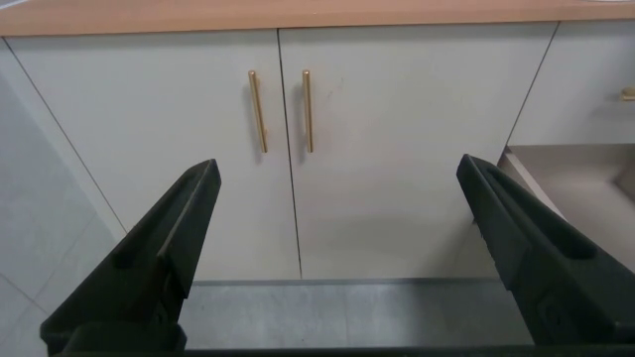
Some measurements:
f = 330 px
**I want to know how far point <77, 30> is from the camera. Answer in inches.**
It's roughly 17.3 inches from the lens.

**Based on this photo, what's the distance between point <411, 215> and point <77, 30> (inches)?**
Around 26.0 inches, point to point.

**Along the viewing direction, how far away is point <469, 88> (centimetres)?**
That's 51.0 centimetres.

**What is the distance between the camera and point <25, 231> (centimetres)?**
The camera is 53.4 centimetres from point <25, 231>.

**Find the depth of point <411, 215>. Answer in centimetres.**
The depth is 70.5 centimetres.

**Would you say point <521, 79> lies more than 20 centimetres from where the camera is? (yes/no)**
Yes

